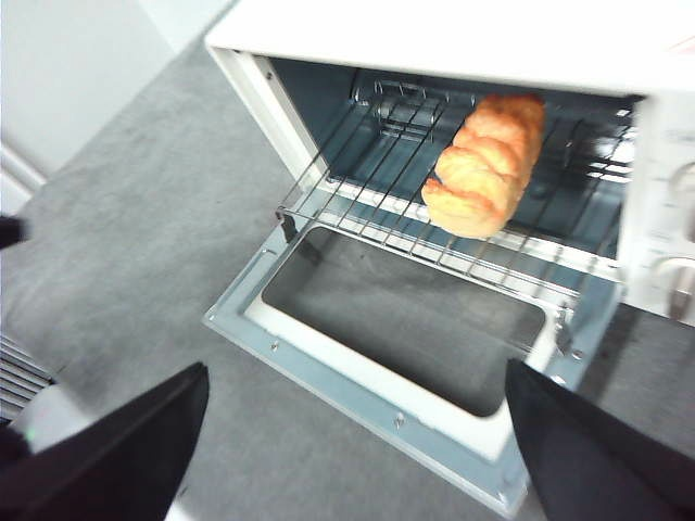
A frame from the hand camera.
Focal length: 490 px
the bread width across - 0.055 m
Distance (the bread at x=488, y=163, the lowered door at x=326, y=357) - 0.181 m
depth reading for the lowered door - 0.367 m
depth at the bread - 0.307 m
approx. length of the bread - 0.103 m
